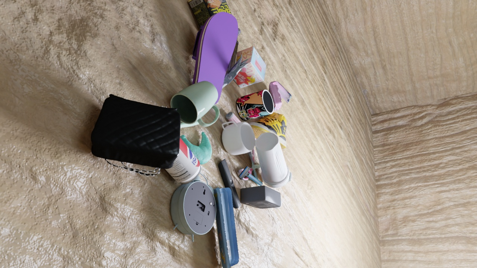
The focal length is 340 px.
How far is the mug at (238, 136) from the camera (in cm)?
101.6
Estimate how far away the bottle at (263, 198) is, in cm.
107.9
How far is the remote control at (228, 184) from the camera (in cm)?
98.1
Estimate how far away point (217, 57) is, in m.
0.924
